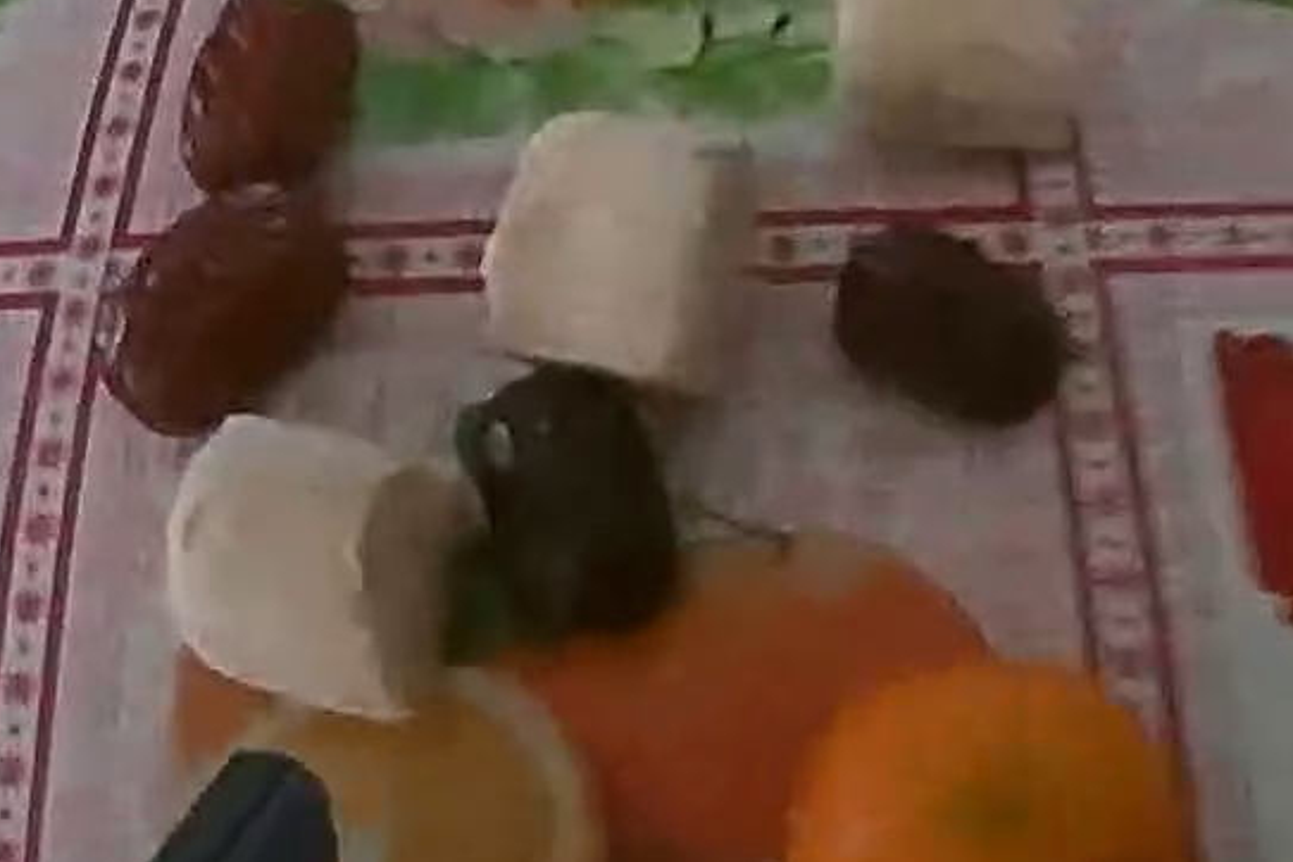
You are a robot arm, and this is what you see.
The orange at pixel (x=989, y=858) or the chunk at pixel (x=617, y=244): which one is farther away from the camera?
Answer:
The chunk.
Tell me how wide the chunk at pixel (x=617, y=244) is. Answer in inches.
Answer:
That'd be about 1.0 in.
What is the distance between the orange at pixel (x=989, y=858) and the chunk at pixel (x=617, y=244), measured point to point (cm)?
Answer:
Straight line: 6.8 cm.
